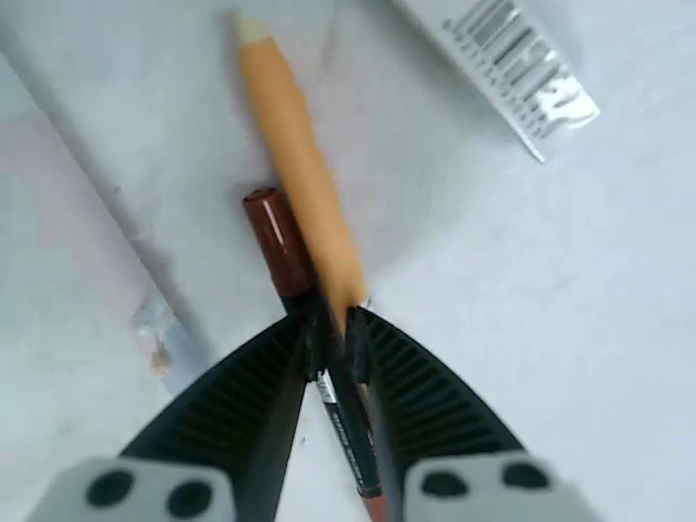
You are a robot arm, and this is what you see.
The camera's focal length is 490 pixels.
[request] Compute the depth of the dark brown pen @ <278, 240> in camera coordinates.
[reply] Roughly 127 mm.
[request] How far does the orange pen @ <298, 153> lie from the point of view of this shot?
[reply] Roughly 120 mm.
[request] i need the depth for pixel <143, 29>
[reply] Roughly 115 mm.
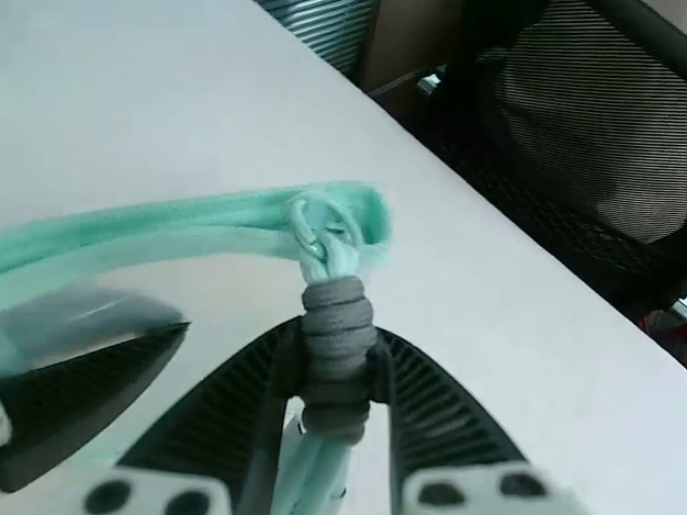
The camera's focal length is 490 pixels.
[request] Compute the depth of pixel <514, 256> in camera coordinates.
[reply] Roughly 475 mm.
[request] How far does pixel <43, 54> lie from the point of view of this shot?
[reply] Roughly 417 mm.
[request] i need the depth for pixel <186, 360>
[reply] Roughly 326 mm.
